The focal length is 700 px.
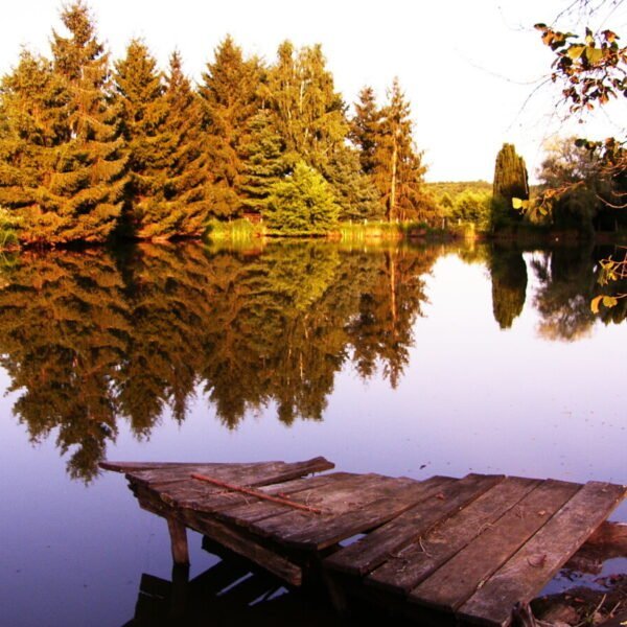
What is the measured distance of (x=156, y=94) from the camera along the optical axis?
38281mm

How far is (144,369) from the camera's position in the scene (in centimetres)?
955

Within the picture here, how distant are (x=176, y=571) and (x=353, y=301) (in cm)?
1242

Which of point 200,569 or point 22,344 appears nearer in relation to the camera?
point 200,569

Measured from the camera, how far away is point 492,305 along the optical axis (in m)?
16.5

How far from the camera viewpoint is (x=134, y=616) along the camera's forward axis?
3836 millimetres

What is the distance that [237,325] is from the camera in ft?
42.2

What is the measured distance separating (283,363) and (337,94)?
40.4 meters

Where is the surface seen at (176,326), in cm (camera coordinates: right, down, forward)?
(-248, 24, 1263)

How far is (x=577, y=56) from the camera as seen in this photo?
229cm

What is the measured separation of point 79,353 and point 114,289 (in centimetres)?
713

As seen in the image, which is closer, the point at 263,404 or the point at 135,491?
the point at 135,491

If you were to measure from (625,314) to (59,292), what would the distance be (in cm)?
1285

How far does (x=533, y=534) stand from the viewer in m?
3.72

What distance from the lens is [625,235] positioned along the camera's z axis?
1638 inches

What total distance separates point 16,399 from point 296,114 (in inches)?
1564

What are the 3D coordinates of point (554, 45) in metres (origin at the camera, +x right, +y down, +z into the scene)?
(0.83, -0.92, 2.40)

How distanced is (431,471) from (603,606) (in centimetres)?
233

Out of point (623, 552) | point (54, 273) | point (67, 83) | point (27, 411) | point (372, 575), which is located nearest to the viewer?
point (372, 575)

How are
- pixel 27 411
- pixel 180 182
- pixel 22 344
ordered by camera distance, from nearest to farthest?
pixel 27 411 < pixel 22 344 < pixel 180 182

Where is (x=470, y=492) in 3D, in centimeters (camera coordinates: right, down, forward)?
(98, 112, 436)

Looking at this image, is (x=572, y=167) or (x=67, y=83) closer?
(x=67, y=83)

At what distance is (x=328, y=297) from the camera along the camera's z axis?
1684 centimetres
